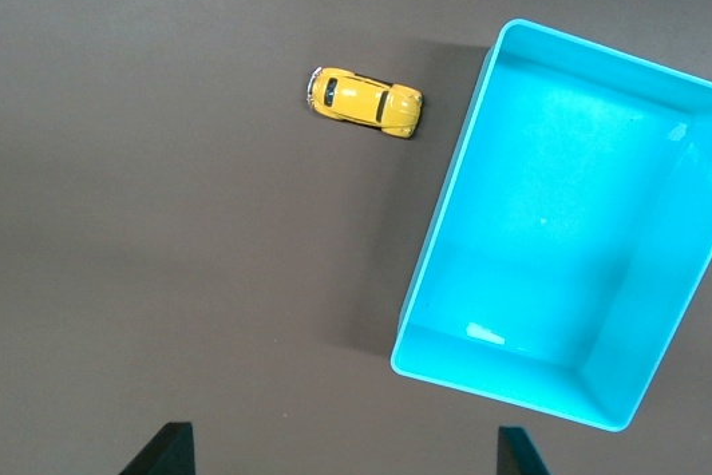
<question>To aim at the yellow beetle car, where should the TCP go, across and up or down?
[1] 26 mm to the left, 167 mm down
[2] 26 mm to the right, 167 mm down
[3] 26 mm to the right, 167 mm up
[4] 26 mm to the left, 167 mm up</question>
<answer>[4] 26 mm to the left, 167 mm up</answer>
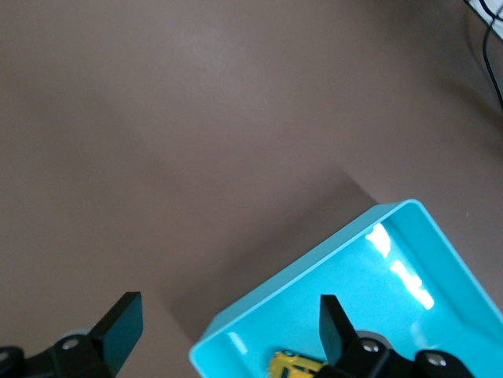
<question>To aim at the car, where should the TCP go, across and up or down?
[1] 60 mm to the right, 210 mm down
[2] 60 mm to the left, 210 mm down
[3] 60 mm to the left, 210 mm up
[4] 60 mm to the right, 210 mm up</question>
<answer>[1] 60 mm to the right, 210 mm down</answer>
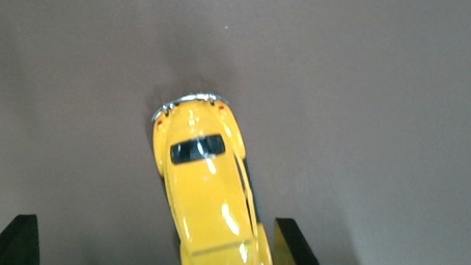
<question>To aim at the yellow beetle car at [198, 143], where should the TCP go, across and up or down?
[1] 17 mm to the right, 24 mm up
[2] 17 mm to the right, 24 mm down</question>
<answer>[1] 17 mm to the right, 24 mm up</answer>
